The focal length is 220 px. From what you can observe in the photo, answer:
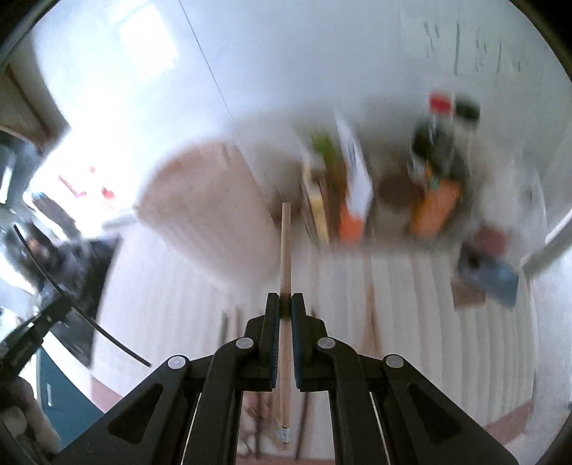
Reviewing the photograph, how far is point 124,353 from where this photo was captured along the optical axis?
27.3cm

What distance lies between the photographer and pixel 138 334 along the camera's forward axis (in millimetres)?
288

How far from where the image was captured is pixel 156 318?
29.7 cm

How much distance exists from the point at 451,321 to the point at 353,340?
134 millimetres

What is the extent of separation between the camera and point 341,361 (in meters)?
0.064

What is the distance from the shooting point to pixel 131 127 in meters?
0.244

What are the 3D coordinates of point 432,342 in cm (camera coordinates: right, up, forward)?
(17.8, -12.1, 20.7)

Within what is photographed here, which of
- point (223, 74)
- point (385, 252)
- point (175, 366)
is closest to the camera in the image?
point (175, 366)

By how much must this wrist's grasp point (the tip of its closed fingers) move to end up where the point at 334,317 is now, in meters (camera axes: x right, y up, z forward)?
(0.056, -0.053, 0.124)

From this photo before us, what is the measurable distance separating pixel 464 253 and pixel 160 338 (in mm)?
473

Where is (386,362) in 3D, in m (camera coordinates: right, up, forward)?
(0.034, -0.041, 0.063)

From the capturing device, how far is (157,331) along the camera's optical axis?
0.286m

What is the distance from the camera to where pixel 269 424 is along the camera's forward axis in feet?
0.649

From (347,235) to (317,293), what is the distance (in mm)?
92

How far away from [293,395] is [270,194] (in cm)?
30.4

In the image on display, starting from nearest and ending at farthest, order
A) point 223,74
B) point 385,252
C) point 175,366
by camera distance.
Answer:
point 175,366 → point 223,74 → point 385,252

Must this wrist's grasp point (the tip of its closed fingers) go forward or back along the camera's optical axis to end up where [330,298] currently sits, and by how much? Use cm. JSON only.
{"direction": "forward", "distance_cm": 13.6}

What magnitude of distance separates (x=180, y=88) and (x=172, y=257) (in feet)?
0.889

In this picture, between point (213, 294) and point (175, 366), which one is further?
point (213, 294)

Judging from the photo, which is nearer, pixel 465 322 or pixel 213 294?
pixel 465 322

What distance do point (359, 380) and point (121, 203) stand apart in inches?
22.40

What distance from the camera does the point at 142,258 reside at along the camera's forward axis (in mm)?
362

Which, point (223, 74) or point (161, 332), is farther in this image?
point (161, 332)

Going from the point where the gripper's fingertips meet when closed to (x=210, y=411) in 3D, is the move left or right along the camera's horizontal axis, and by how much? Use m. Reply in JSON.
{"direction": "left", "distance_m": 0.021}

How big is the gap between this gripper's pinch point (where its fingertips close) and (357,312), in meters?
0.155

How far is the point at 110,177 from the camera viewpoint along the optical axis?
0.335m

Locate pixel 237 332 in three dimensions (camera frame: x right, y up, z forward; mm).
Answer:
(-65, -117, 267)
